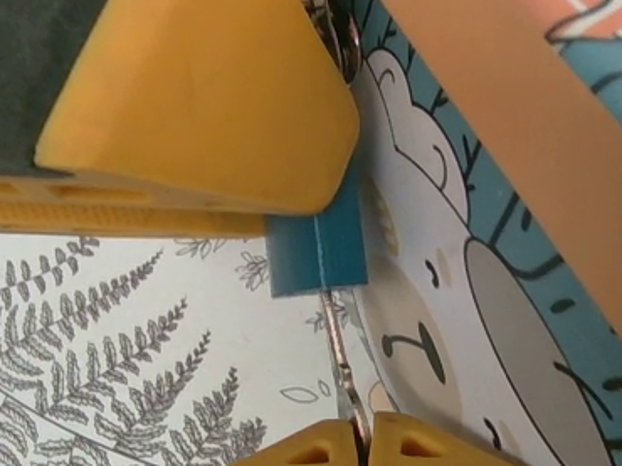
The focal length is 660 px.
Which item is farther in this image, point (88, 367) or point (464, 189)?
point (88, 367)

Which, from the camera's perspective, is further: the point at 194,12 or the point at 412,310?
the point at 412,310

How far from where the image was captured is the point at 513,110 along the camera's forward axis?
59 millimetres

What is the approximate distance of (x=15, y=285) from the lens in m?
0.200

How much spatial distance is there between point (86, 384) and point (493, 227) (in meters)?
0.140

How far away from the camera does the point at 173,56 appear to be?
0.202ft

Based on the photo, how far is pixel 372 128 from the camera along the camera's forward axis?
0.293ft

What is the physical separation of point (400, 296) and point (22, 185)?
0.170ft

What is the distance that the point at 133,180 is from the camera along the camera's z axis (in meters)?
0.062

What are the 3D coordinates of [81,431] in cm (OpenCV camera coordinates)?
(-5.8, 5.0, 17.3)

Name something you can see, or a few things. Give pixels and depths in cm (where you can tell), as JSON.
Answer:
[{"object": "padlock", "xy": [320, 253], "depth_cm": 8.7}, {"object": "thin metal key", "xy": [345, 369]}]

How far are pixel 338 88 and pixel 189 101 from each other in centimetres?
2.4

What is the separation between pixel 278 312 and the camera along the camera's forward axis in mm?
176

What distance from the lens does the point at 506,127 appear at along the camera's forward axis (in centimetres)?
6.0

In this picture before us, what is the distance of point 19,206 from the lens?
9.5 centimetres

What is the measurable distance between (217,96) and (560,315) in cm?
4.0

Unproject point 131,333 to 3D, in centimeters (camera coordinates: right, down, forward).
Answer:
(-4.8, 2.7, 18.3)
